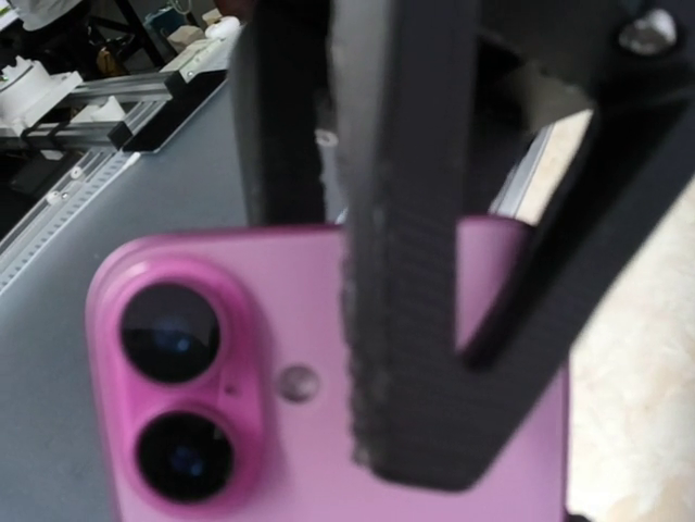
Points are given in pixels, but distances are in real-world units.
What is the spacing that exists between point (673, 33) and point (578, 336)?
0.136ft

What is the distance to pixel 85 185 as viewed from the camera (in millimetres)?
628

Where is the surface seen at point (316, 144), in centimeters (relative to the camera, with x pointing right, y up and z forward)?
(-0.5, 2.2, 10.2)

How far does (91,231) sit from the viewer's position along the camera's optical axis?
549 mm

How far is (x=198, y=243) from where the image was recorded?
7.3 cm

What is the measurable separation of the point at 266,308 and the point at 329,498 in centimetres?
2.8

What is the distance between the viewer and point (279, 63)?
101mm

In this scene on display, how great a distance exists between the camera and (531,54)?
0.231 feet

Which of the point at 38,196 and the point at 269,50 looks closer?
the point at 269,50

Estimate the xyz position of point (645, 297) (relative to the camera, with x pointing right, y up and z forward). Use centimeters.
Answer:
(16.7, -2.0, 28.2)

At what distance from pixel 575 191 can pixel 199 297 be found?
0.174ft

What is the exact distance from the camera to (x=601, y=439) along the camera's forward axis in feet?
0.791

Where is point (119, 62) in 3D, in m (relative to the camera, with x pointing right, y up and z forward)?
(-1.333, 1.191, 3.085)

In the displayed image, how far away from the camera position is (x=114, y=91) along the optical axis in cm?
76.4

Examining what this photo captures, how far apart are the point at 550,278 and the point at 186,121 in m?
0.628

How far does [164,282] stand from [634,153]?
0.065 meters

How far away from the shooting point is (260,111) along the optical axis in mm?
98

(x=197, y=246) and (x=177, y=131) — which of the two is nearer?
(x=197, y=246)

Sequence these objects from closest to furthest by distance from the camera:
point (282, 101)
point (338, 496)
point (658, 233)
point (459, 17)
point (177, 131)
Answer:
point (459, 17) → point (338, 496) → point (282, 101) → point (658, 233) → point (177, 131)

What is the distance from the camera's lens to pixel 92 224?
557 mm

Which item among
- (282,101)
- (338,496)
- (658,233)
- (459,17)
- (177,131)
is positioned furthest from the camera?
(177,131)

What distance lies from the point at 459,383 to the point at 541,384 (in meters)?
0.012
